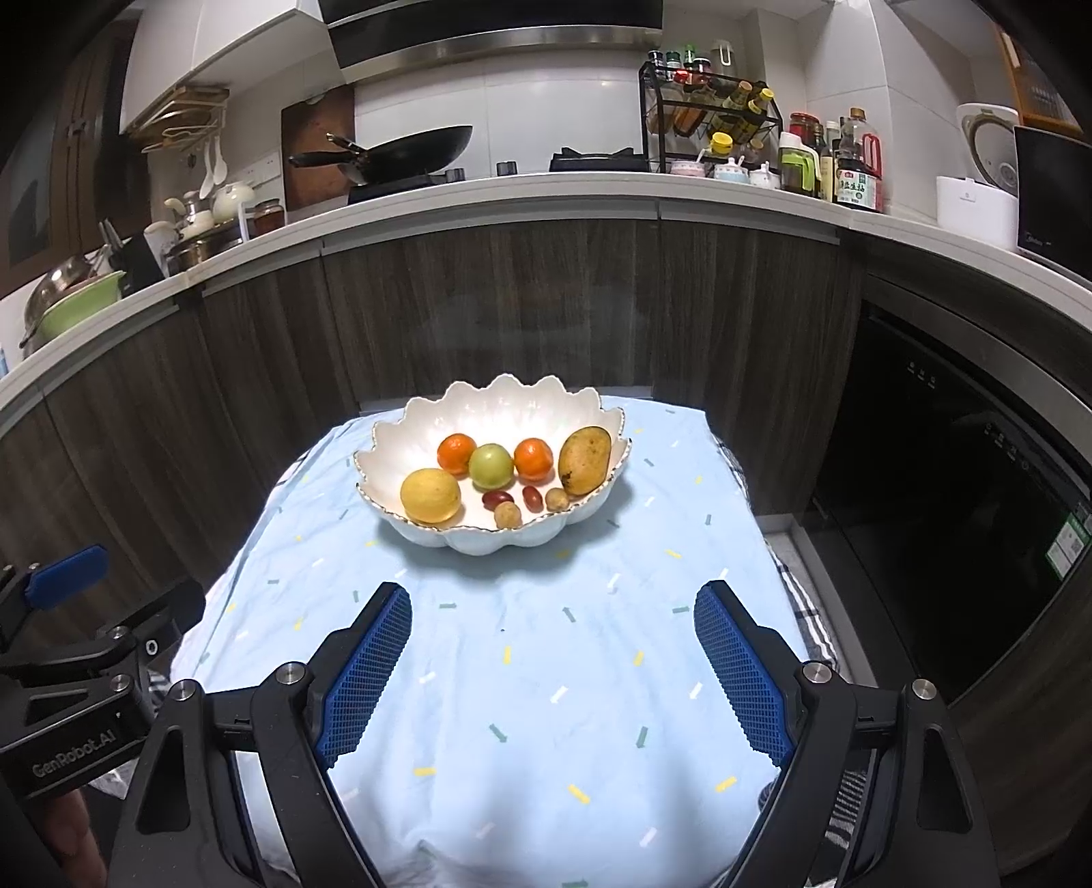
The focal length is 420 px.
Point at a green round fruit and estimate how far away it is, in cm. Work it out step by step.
Position in the image: (491, 464)
Edges: (486, 444), (495, 489)
Apparent size = √((495 - 486)² + (489 - 444)²) = 46 px
Real size ≈ 4.7 cm
Distance = focal length × real size / apparent size = 420 × 4.7 / 46 = 42.9 cm
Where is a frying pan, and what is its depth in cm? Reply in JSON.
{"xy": [422, 152], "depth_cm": 67.5}
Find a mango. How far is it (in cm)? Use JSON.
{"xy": [585, 451], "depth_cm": 40.5}
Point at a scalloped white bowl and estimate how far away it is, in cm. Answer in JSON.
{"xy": [510, 411], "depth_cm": 52.5}
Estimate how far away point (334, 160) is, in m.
0.57
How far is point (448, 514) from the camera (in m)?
0.39
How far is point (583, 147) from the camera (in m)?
0.91
